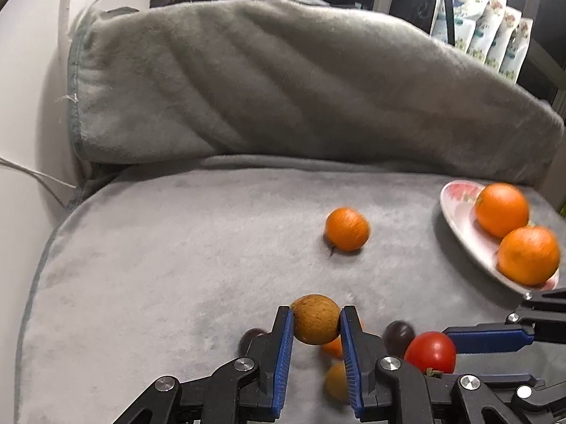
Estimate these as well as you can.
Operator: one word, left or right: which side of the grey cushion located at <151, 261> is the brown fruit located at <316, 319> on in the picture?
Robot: right
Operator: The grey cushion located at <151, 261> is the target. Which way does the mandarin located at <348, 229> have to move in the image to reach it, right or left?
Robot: left
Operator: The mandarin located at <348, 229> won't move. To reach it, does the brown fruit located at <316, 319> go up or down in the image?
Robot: up
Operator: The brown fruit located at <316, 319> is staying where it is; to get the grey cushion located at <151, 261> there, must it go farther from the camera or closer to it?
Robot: closer
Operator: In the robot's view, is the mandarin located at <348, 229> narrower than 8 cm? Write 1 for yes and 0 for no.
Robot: 1
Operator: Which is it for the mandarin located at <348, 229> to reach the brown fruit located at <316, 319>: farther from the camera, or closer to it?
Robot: closer
